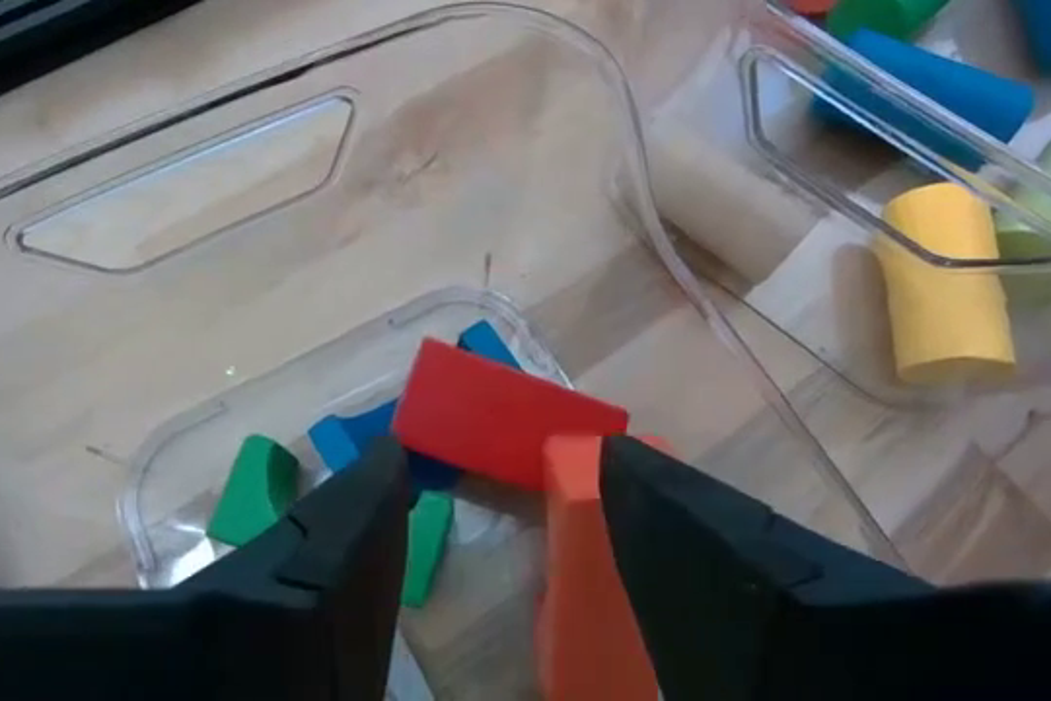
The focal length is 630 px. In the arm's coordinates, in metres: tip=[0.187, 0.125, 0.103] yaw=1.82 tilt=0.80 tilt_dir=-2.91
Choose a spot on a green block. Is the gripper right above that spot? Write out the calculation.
Green block: at (259, 487)
Spot straight below the gripper: (472, 552)
Offset right in the image ≈ -0.061 m
Offset up in the image ≈ 0.012 m
Image right, in the arm's axes = (cos(yaw), sin(yaw)) = (cos(1.82), sin(1.82)) = (-0.247, 0.969)
Image up, in the arm's axes = (-sin(yaw), cos(yaw)) = (-0.969, -0.247)
Move = offset right * image right + offset up * image up = -0.061 * (-0.247, 0.969) + 0.012 * (-0.969, -0.247) = (0.003, -0.062) m
Target = tip + move = (0.187, 0.125) + (0.003, -0.062) = (0.190, 0.063) m
Distance to move = sqrt(0.003^2 + (-0.062)^2) = 0.062 m
Lined up (within 0.02 m)? 0.062 >= 0.02, so no
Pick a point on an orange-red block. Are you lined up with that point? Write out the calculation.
Orange-red block: at (481, 411)
Spot straight below the gripper: (472, 552)
Offset right in the image ≈ -0.001 m
Offset up in the image ≈ 0.024 m
Image right, in the arm's axes = (cos(yaw), sin(yaw)) = (cos(1.82), sin(1.82)) = (-0.247, 0.969)
Image up, in the arm's axes = (-sin(yaw), cos(yaw)) = (-0.969, -0.247)
Move = offset right * image right + offset up * image up = -0.001 * (-0.247, 0.969) + 0.024 * (-0.969, -0.247) = (-0.023, -0.007) m
Target = tip + move = (0.187, 0.125) + (-0.023, -0.007) = (0.164, 0.118) m
Distance to move = sqrt((-0.023)^2 + (-0.007)^2) = 0.024 m
Lined up (within 0.02 m)? 0.024 >= 0.02, so no
